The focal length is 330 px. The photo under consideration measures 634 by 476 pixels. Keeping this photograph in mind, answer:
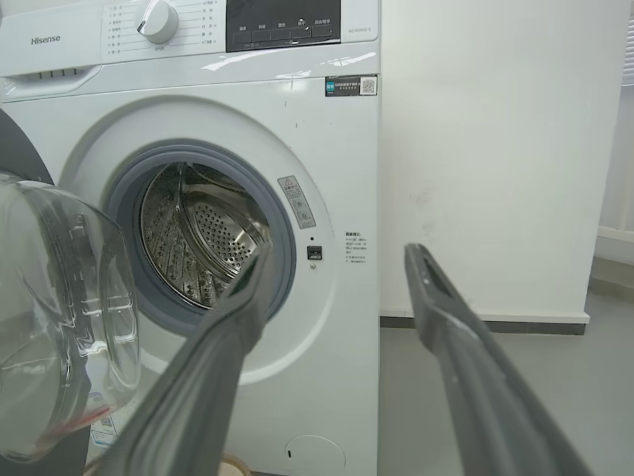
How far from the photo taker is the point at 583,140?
87.1 cm

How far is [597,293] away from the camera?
127.4 centimetres

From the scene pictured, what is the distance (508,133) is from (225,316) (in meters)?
1.05

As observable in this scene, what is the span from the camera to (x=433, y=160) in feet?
3.18

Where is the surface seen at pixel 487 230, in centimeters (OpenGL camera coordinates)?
(53.3, 2.3, -99.7)

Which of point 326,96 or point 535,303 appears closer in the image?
point 326,96

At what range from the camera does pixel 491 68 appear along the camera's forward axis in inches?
34.02

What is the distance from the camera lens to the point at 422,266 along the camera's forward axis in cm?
9.4

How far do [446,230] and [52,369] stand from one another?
38.42 inches

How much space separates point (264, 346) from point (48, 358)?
31.0cm

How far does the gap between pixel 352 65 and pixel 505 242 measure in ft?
2.75

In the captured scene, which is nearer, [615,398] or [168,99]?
[168,99]

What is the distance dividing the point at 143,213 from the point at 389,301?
0.81 m

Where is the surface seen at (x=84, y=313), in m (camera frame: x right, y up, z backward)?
(-0.260, -0.085, -0.376)

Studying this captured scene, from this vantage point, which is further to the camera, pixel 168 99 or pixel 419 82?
pixel 419 82

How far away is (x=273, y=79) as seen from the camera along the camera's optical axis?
1.398ft

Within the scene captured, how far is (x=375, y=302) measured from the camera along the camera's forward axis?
19.22 inches

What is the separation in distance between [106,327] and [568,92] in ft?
3.79

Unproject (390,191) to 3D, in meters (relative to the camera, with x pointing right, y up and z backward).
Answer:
(0.229, 0.147, -1.022)

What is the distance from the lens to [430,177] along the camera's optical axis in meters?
0.98

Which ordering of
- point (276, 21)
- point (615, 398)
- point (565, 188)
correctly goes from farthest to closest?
point (565, 188), point (615, 398), point (276, 21)

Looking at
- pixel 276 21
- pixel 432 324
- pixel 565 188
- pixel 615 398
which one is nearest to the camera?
pixel 432 324

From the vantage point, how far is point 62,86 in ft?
1.59
